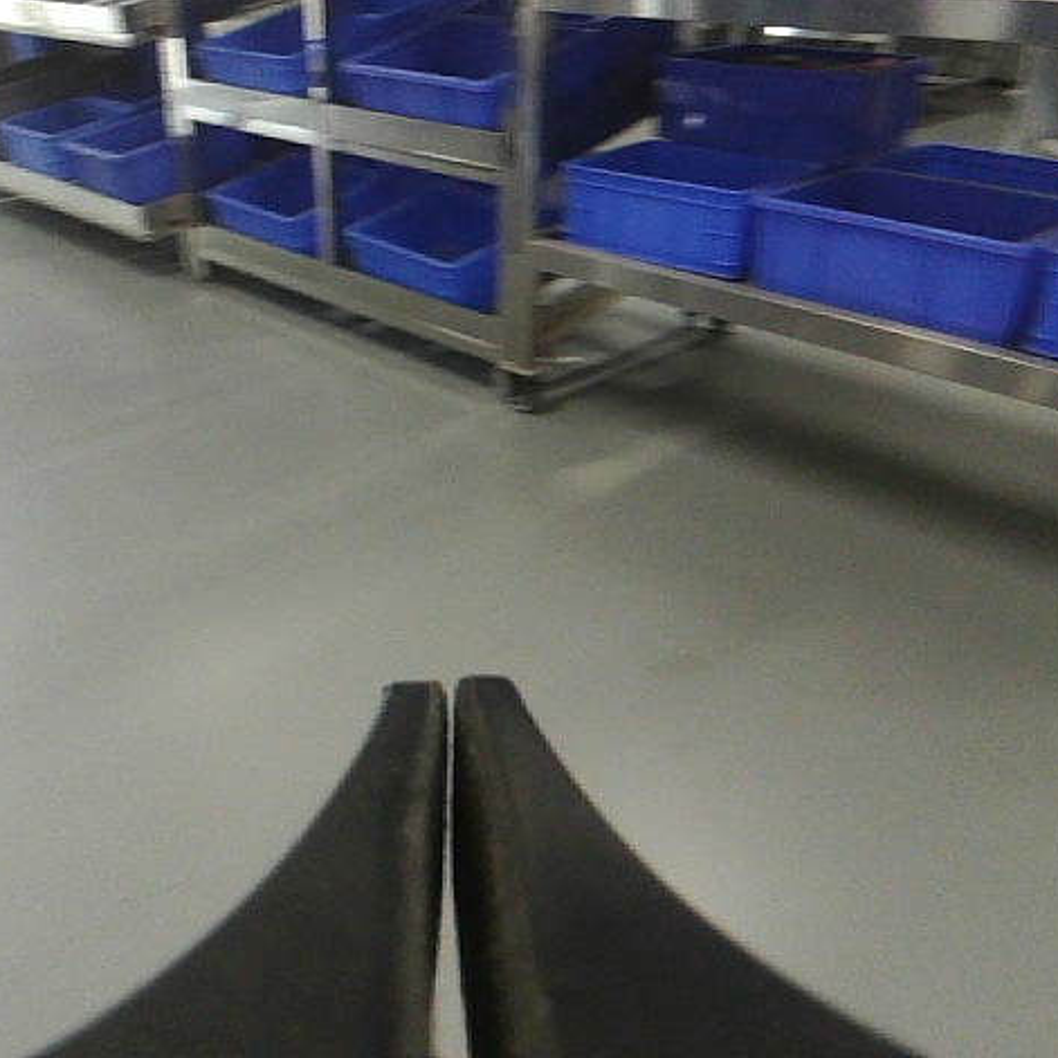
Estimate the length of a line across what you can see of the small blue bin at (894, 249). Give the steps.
Actual size ≈ 46.6 cm
Edge pixels: (756, 227), (1035, 272)
Size in the image = √((1035 - 756)² + (272 - 227)²) = 283 px
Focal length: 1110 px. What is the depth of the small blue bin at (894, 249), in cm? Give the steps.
Depth = focal length × actual size / size in the image = 1110 × 46.6 / 283 = 182.8 cm
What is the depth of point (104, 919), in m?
1.276
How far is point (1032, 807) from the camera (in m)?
1.396
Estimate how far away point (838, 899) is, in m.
1.276
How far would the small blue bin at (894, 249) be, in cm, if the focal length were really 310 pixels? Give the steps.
Depth = focal length × actual size / size in the image = 310 × 46.6 / 283 = 51.0 cm
